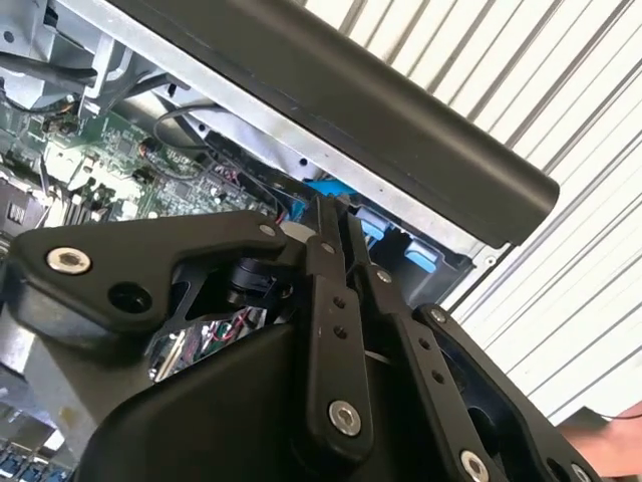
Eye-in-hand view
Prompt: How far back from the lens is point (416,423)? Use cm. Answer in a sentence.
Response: The estimated depth of point (416,423) from the camera is 7.6 centimetres.

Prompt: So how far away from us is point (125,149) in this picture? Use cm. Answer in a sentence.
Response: The camera sees point (125,149) at a depth of 34.5 centimetres.

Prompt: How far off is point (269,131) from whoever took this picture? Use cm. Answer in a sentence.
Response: In camera coordinates, point (269,131) has a depth of 17.1 centimetres.

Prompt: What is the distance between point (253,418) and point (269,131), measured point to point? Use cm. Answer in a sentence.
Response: Point (253,418) and point (269,131) sit about 13.0 centimetres from each other.

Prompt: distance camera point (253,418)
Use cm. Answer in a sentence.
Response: The distance between the lens and point (253,418) is 6.6 centimetres.

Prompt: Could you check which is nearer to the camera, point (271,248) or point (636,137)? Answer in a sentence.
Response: Comparing point (271,248) with point (636,137), the nearer to the camera is point (271,248).

